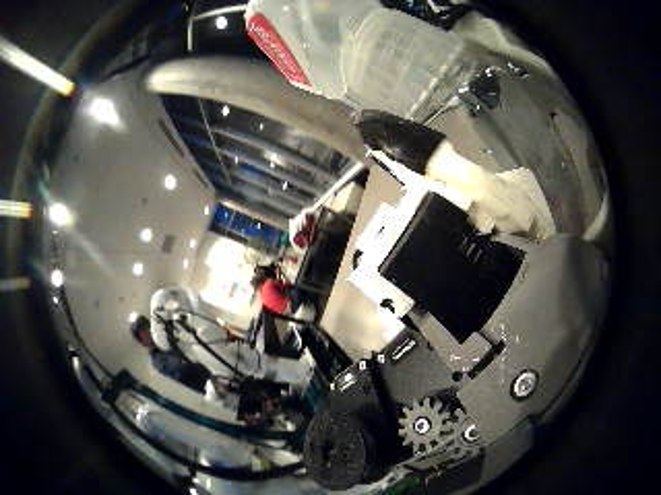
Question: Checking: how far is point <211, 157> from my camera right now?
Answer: About 385.0 centimetres

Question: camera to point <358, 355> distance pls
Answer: About 41.3 centimetres

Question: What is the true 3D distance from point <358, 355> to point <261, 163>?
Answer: About 442.4 centimetres

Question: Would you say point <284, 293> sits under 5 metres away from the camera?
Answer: Yes

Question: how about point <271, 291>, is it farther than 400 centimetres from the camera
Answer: No

